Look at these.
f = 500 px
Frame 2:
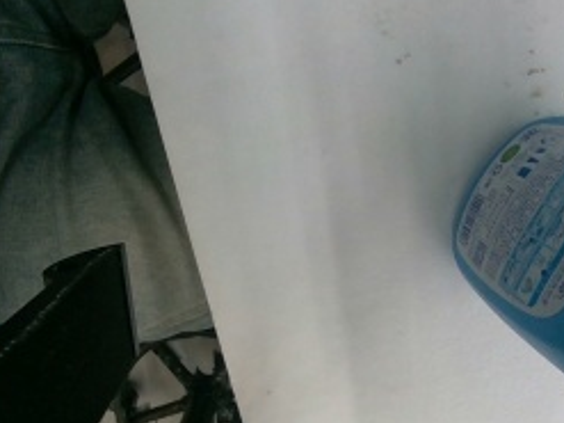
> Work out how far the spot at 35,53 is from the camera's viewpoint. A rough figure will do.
13 inches
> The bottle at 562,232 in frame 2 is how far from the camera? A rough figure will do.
6 inches
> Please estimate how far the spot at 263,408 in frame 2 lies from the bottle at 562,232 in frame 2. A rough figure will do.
8 inches
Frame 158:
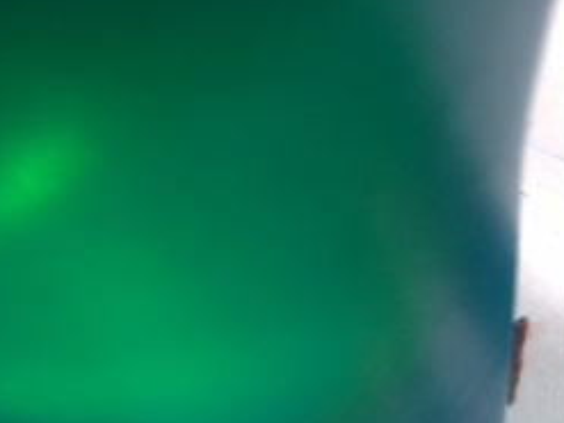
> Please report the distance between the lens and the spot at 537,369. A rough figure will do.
6 inches
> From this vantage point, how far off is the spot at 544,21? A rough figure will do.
10 inches
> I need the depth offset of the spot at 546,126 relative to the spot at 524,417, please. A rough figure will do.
3 inches
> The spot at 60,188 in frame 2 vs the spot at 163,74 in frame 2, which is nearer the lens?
The spot at 163,74 in frame 2
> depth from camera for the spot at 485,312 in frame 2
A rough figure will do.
10 inches
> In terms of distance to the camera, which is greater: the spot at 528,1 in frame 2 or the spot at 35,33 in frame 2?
The spot at 35,33 in frame 2
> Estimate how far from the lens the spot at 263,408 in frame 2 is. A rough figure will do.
11 inches
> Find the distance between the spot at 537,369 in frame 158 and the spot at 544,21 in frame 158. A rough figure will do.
8 inches
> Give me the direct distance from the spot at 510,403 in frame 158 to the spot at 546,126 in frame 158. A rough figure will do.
5 inches
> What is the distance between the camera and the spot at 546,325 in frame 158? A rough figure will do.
6 inches
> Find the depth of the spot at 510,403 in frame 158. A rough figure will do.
6 inches
